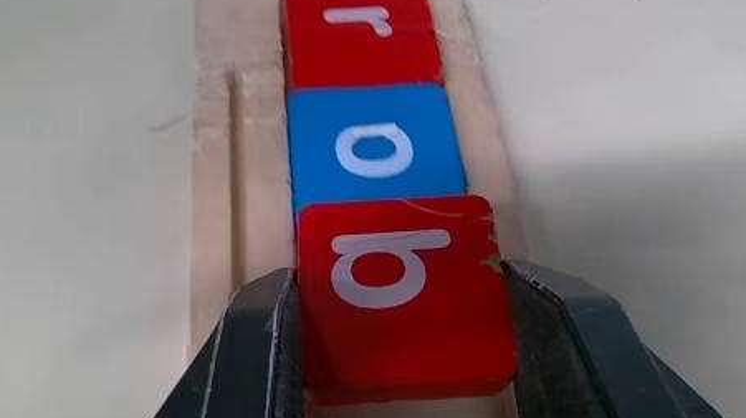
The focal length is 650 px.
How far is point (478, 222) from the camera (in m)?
0.11
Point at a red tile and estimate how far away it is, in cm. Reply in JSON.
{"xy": [404, 308], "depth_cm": 10.3}
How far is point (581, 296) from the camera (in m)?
0.08
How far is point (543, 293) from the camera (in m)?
0.09
